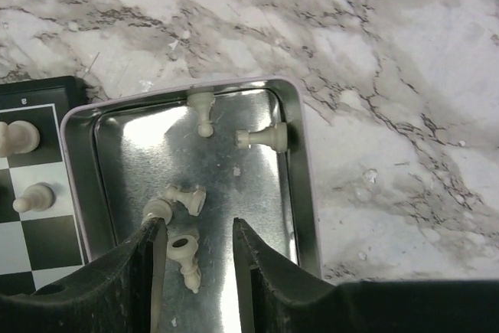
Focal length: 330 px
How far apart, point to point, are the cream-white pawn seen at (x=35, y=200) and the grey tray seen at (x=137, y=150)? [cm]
6.3
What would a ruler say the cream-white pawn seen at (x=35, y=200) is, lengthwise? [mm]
22
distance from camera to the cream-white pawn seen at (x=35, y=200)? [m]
0.184
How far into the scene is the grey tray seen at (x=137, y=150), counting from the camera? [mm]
203
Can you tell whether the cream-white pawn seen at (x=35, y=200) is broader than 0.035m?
no
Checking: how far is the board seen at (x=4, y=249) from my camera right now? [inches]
7.8
